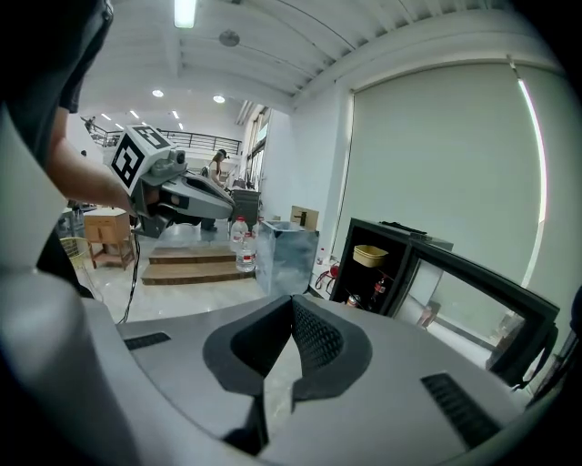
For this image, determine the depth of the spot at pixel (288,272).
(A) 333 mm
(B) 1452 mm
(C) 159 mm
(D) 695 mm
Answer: (B) 1452 mm
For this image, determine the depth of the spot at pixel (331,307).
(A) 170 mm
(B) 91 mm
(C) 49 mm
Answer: (B) 91 mm
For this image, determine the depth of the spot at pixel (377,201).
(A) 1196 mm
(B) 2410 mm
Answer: (A) 1196 mm
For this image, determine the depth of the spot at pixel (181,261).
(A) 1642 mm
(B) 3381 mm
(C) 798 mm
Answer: (A) 1642 mm
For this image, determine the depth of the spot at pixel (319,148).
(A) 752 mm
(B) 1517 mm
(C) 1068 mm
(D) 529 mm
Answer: (B) 1517 mm
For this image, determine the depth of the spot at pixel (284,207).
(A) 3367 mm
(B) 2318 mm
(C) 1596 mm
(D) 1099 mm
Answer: (B) 2318 mm
